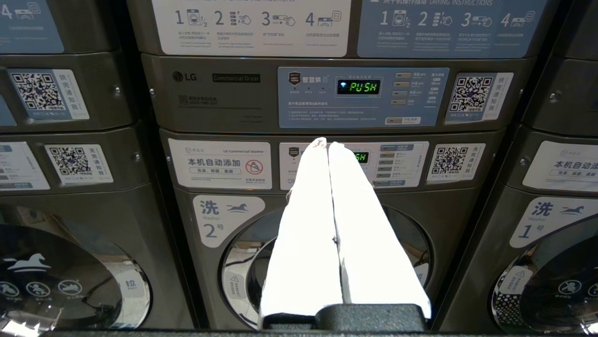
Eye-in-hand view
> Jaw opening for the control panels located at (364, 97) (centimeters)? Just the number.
10.1
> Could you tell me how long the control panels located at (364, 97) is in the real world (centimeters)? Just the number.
27.8
